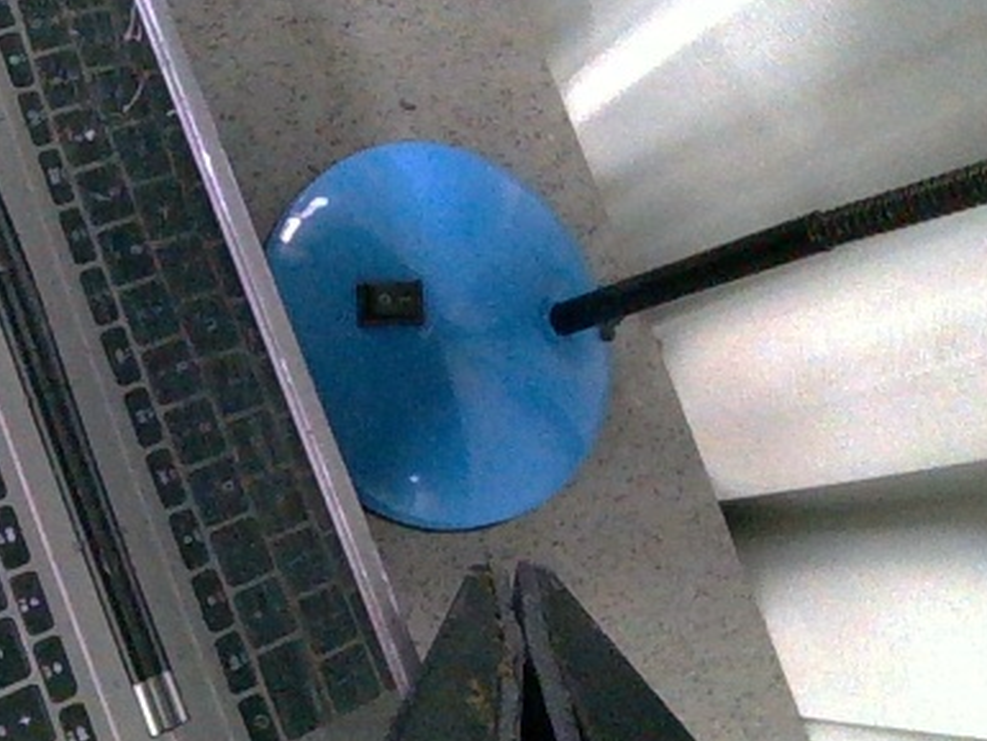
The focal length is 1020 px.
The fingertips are 21.8 cm off the countertop.
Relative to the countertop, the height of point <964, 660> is 8.3 cm.
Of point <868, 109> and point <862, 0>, point <862, 0> is higher.
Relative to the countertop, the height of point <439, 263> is 2.5 cm.
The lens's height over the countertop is 30.5 cm.
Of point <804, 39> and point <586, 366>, point <586, 366> is lower.
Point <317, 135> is 0.0 cm above the countertop.
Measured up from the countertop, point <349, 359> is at 1.8 cm.
